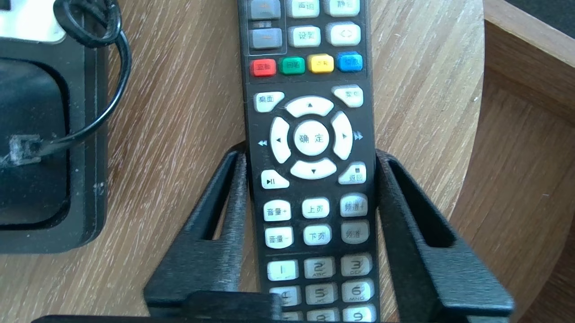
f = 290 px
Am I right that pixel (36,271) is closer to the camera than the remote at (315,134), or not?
No
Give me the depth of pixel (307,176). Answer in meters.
Roughly 0.093 m
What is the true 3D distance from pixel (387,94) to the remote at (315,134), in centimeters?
Roughly 6.1 cm
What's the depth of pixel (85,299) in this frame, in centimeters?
Roughly 14.2 cm
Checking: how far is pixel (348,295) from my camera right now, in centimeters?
Roughly 9.7 cm
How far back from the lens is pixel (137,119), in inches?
Roughly 5.0 in
